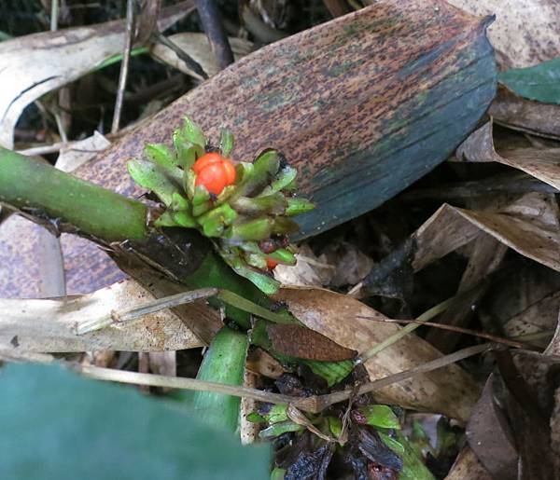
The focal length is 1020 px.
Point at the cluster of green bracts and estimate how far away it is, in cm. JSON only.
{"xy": [231, 209], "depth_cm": 22.4}
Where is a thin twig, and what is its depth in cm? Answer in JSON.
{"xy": [455, 330], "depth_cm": 27.3}
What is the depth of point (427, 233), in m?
0.288
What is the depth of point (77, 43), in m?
0.345
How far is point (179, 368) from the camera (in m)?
0.310
